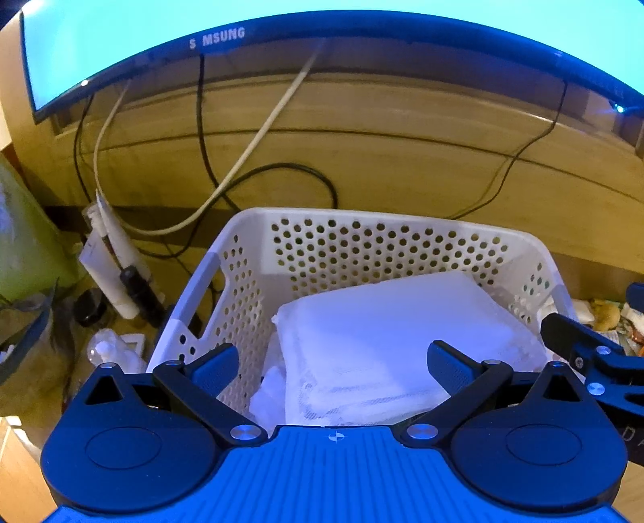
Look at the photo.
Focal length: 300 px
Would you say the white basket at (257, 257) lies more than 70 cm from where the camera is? No.
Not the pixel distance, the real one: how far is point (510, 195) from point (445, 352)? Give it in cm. I get 26.3 cm.
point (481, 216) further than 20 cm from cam Yes.
